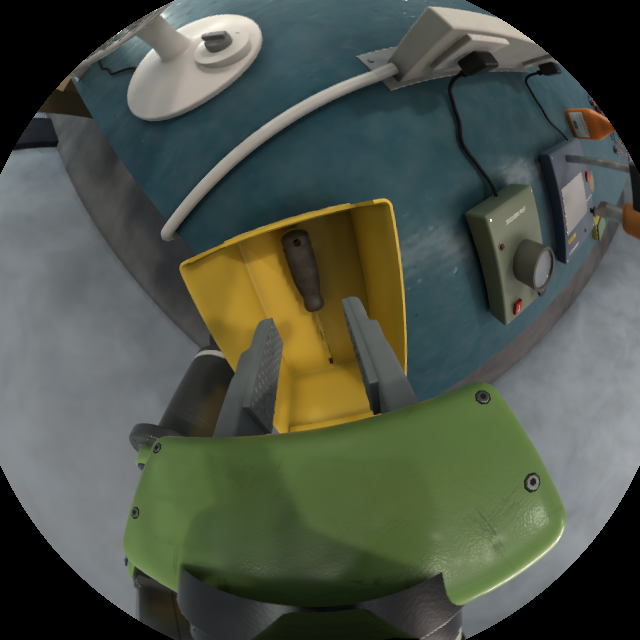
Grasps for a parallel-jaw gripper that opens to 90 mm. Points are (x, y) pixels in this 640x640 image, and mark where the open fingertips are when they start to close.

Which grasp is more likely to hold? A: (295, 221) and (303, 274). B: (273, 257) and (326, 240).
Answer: B

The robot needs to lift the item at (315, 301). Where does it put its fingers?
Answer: [[284, 274], [326, 262]]

